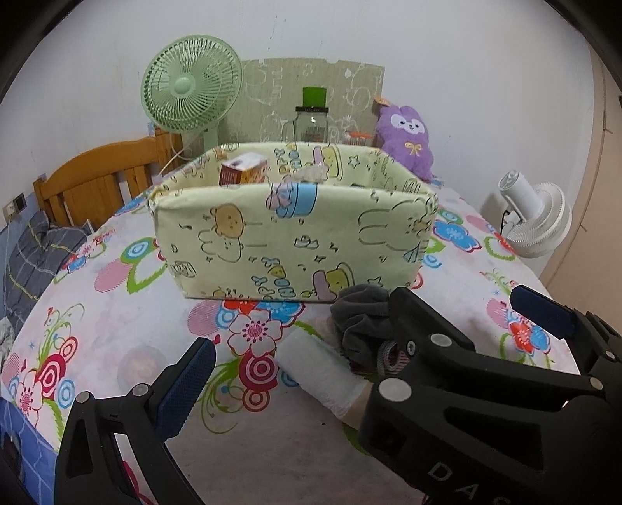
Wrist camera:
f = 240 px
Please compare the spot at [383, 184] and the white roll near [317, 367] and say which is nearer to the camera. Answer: The white roll near [317, 367].
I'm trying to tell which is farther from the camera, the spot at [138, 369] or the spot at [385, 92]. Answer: The spot at [385, 92].
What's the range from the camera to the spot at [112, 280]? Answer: 19.9 centimeters.
